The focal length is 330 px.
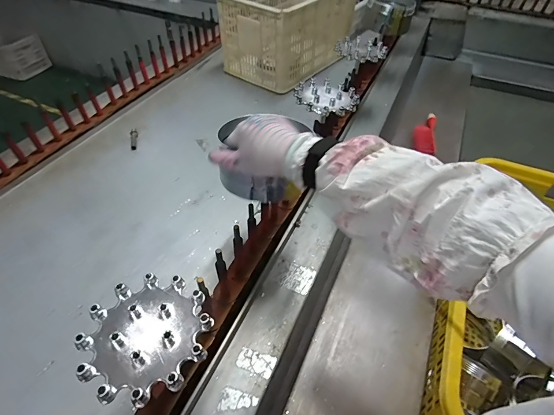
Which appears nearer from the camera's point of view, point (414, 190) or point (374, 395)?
point (414, 190)

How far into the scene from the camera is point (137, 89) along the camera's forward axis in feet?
3.524

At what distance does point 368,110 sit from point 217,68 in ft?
1.937

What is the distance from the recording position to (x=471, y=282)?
28.4cm

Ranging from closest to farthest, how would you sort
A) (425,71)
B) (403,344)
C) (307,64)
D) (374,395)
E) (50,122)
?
1. (374,395)
2. (403,344)
3. (50,122)
4. (307,64)
5. (425,71)

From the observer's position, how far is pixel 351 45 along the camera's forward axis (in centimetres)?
95.6

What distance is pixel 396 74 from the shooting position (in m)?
1.181

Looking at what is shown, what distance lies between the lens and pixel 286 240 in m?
0.726

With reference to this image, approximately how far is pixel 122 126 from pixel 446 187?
3.096 ft

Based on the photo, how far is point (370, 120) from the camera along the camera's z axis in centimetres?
104.5

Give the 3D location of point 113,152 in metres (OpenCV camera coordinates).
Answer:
(-0.439, -0.148, 0.884)

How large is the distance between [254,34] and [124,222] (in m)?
0.723

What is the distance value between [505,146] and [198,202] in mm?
1548

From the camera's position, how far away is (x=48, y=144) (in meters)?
0.863

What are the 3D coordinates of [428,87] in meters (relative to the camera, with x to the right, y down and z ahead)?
(0.707, -0.563, 1.553)

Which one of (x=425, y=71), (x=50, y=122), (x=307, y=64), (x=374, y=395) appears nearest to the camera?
(x=374, y=395)

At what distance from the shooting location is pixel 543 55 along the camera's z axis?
137.9 centimetres

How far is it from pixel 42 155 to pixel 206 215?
0.483 metres

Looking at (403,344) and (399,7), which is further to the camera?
(399,7)

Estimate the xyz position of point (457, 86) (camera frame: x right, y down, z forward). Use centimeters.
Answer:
(82.3, -55.3, 151.7)

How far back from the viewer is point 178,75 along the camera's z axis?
3.961 feet

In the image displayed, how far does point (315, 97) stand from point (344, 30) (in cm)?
69.3

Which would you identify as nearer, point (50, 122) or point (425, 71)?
point (50, 122)
